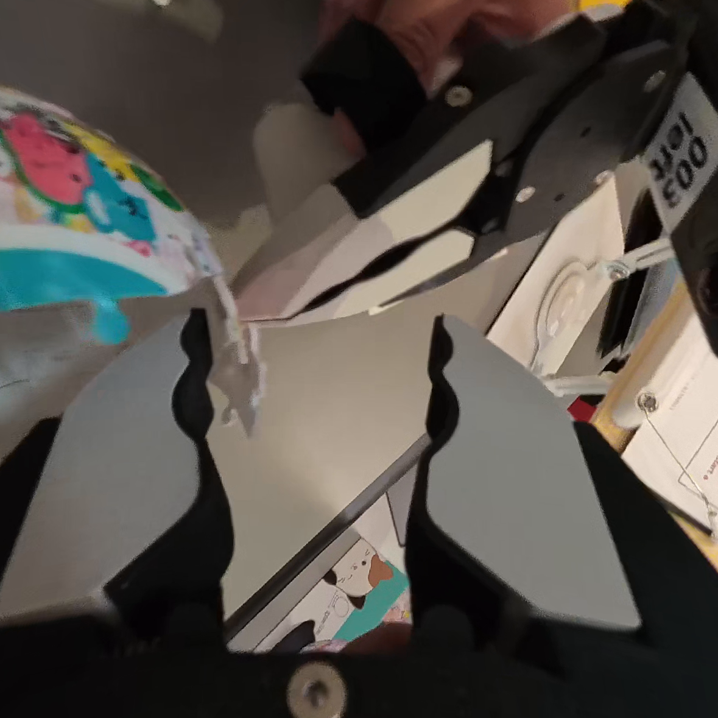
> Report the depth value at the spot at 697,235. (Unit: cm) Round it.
approximately 15 centimeters
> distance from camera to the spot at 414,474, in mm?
approximately 424 millimeters
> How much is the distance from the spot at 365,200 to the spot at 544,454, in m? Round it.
approximately 0.08 meters
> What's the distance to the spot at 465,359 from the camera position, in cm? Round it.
approximately 11 centimeters
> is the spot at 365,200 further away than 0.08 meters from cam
yes
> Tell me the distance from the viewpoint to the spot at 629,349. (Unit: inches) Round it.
approximately 25 inches
